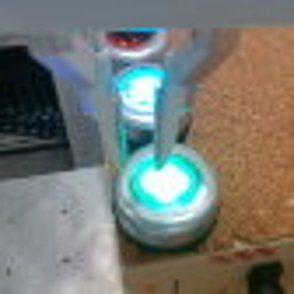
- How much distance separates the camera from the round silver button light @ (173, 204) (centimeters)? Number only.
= 22
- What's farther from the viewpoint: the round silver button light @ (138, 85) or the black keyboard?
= black keyboard
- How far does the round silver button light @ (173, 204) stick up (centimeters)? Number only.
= 4
